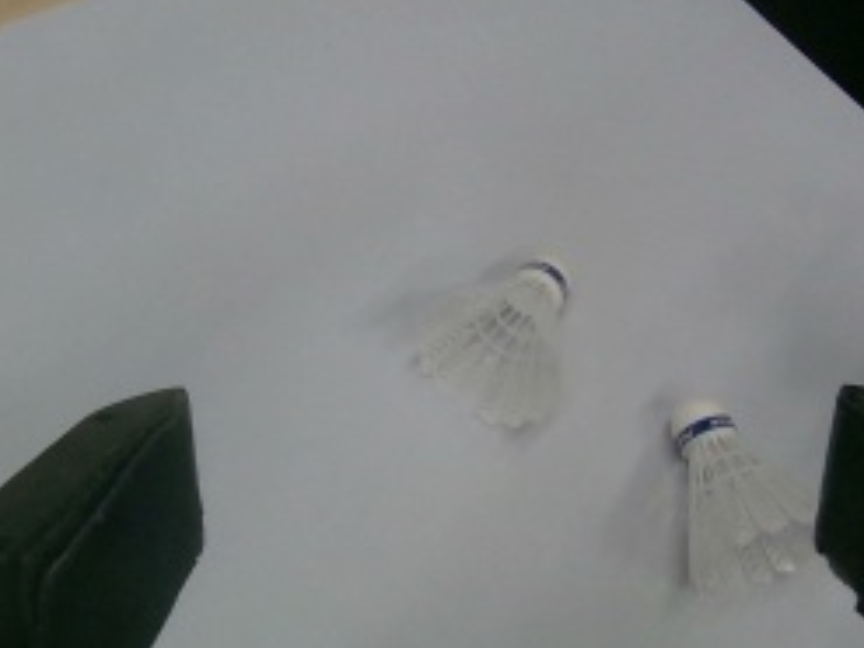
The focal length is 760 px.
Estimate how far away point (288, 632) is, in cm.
27.6
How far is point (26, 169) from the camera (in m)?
0.317
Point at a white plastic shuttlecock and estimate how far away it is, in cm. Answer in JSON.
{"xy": [487, 352], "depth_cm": 34.1}
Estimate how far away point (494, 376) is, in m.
0.337
